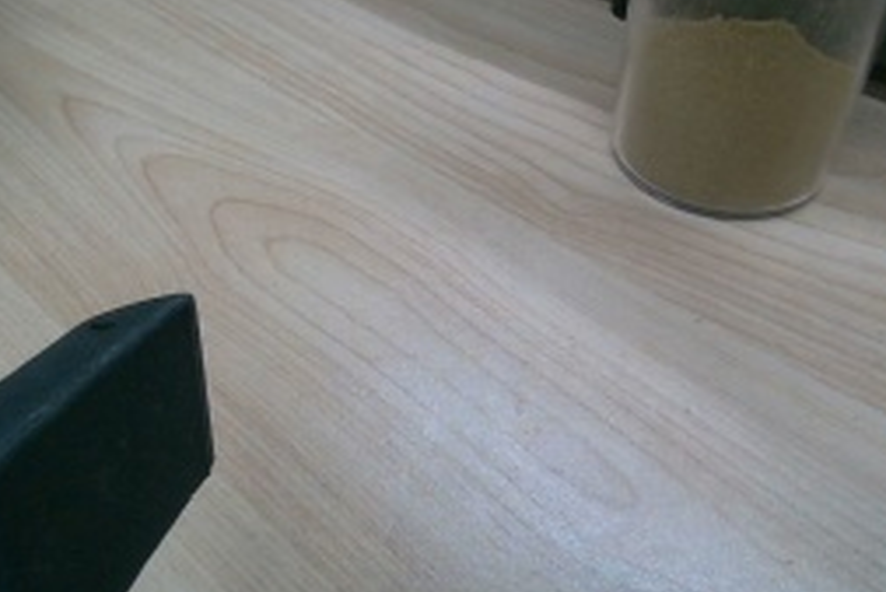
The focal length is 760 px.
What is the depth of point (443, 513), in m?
0.113
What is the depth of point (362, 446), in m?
0.121
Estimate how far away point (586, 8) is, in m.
0.233
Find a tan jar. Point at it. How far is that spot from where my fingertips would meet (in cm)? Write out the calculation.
Where the fingertips would meet: at (563, 310), depth: about 11.2 cm
Tan jar: at (761, 57), depth: about 14.0 cm
Ahead = object depth - fingertip depth = 14.0 - 11.2 = 2.8 cm
Right of the fingertips: about 3.9 cm
Down from the fingertips: about -4.5 cm
Distance = sqrt(ahead^2 + right^2 + down^2) = sqrt(2.8^2 + 3.9^2 + (-4.5)^2) = 6.6 cm
